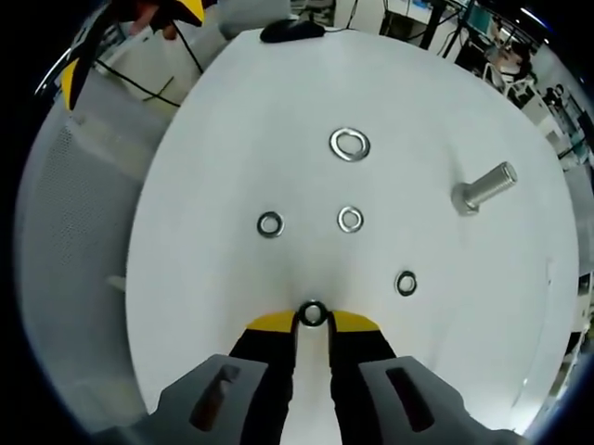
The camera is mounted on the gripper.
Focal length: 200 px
[request] Does the small washer at column 269, row 215 measure less than 0.008m from side to side? True or false?
[reply] False
